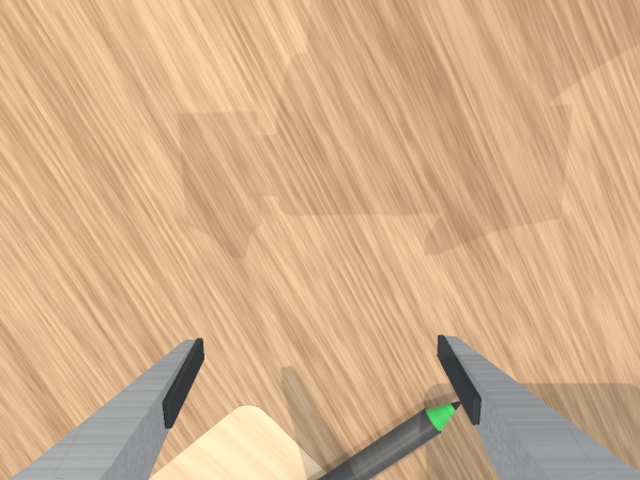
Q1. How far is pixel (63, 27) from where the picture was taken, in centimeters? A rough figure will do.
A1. around 15cm

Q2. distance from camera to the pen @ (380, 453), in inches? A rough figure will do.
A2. around 7in

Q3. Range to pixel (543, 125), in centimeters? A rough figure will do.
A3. around 16cm

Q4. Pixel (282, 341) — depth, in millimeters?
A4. around 180mm

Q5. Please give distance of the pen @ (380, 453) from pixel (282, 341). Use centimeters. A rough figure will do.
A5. around 6cm

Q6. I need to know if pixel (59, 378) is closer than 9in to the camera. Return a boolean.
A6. true

